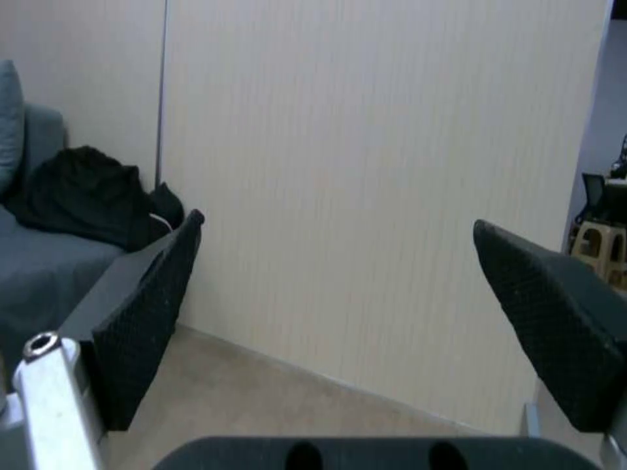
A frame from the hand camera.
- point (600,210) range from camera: 391.4 centimeters
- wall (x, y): (366,196)
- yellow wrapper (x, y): not in this picture
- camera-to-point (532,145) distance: 86.1 centimeters
